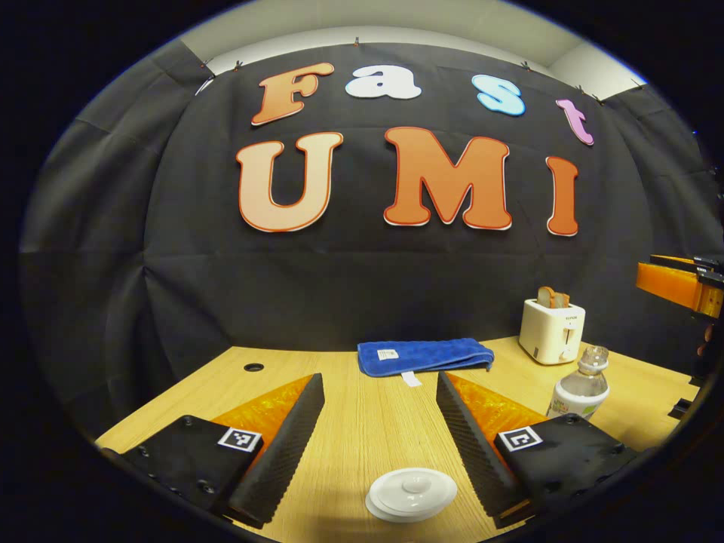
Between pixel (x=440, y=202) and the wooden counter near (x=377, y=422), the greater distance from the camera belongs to pixel (x=440, y=202).
